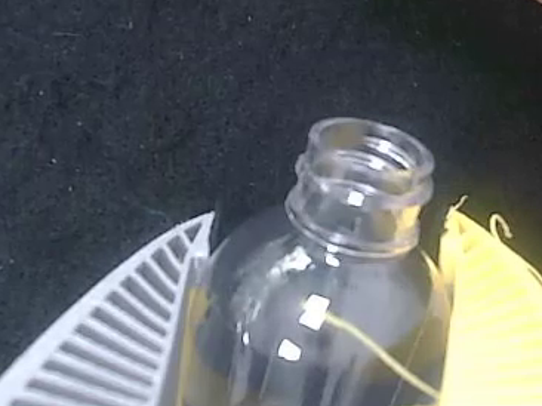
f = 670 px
Where along the depth axis is the spot at pixel [290, 156], counting from the camera, in meters?
0.162 meters

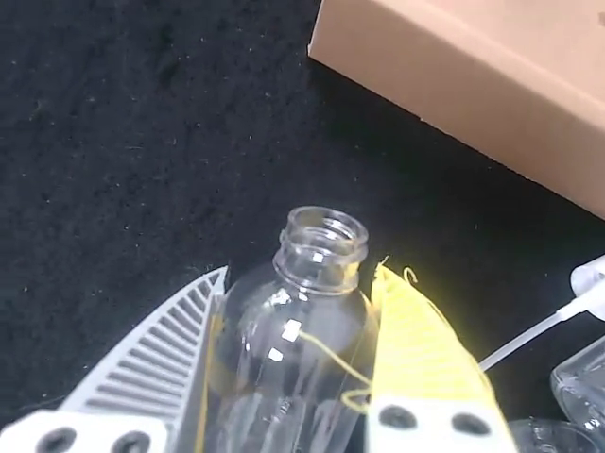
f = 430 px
Where along the depth axis is the spot at pixel [84, 185], counting from the camera, in meters?
0.160 meters

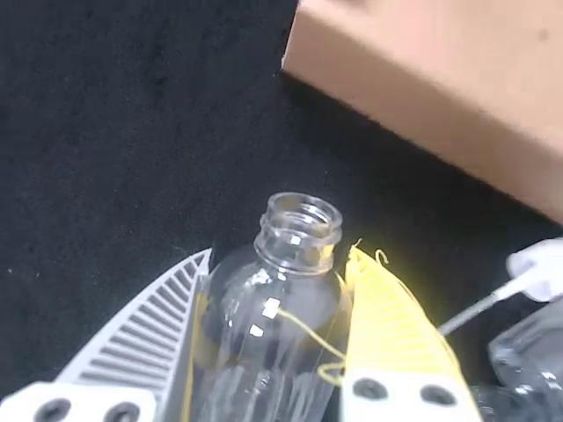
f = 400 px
Where along the depth axis is the spot at pixel [195, 176], counting from the camera, in meters?
0.173 meters

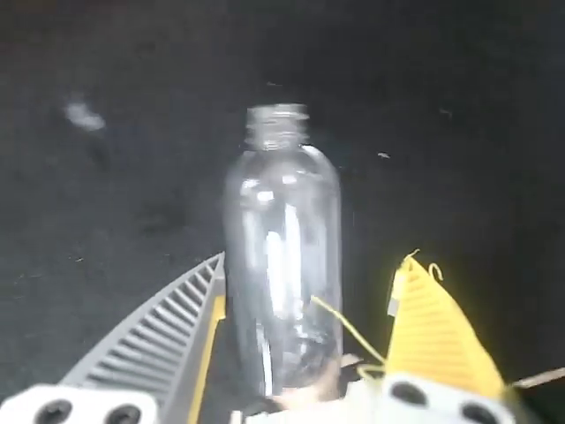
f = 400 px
Where along the depth axis is the spot at pixel [105, 230], counting from the camera, in meters?
0.186 meters

